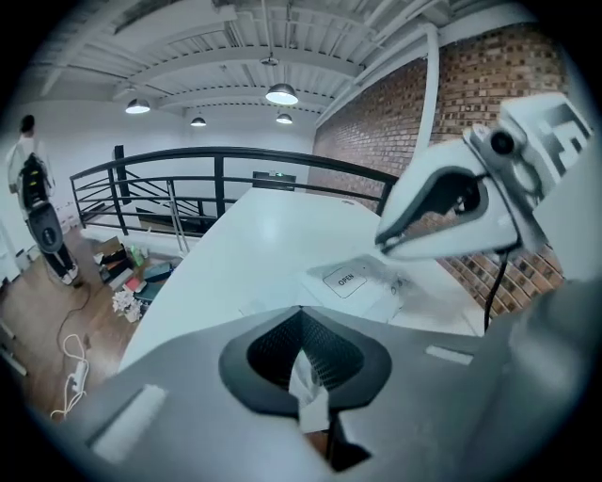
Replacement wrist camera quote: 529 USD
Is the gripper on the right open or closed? The jaws on the right-hand gripper look closed at the tip.
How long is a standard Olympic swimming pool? A standard Olympic pool is 50 metres long.
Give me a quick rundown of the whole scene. It's an indoor loft-like space with a white table, a dark metal railing behind it and a brick wall on the right. A white pack marked OPEN lies on the table, with a robot arm's gripper off to the right. On the left there's a person on the wooden floor near a pile of assorted clutter, and dome lamps hang from the ceiling.
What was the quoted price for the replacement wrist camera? 529 USD
Find the depth of the tabletop at (264, 236). Use a full sentence. Measured from the camera, the tabletop at (264, 236) is 310 mm away.
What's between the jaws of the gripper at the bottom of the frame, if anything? There's a crumpled white piece that looks like tissue or a wipe.
